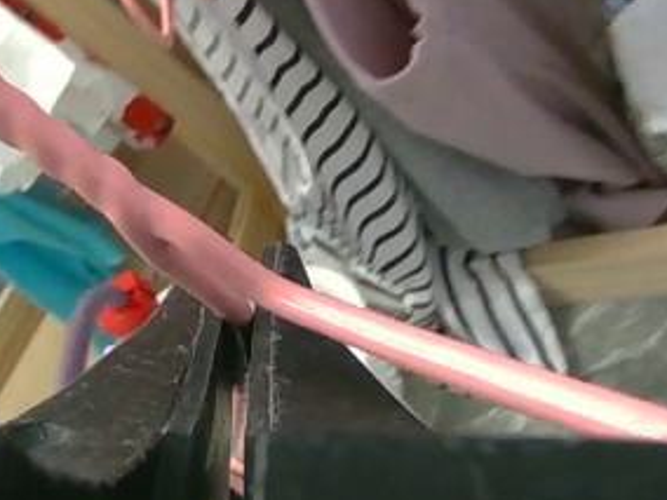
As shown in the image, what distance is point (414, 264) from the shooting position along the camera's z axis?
54.4 cm

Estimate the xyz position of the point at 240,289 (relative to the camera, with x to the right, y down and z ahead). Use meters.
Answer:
(-0.012, 0.005, 0.117)

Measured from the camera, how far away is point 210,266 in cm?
11.7

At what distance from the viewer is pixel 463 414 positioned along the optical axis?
23.40 inches

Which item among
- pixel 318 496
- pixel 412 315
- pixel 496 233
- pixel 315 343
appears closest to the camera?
pixel 318 496

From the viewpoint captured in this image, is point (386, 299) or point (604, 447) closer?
point (604, 447)

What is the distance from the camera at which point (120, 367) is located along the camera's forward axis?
0.094 m

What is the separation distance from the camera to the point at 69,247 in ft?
2.212

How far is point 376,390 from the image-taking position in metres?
0.090

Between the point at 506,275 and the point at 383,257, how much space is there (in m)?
0.092

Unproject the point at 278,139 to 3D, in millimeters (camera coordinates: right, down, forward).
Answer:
(-26, -51, 424)

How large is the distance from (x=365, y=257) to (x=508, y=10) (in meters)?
0.159

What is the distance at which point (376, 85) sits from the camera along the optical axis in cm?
37.2

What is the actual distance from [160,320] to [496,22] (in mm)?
354

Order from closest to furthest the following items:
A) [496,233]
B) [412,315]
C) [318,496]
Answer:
[318,496] → [496,233] → [412,315]

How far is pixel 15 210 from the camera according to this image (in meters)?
0.640

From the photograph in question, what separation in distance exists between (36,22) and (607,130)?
1.177ft

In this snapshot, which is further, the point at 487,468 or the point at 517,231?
the point at 517,231

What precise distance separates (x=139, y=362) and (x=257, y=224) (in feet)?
2.190

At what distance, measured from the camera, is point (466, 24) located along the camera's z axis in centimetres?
40.5

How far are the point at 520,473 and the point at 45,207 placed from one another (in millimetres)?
670

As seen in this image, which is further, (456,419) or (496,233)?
(456,419)

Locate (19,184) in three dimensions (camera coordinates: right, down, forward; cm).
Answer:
(-19.8, -4.1, 57.0)
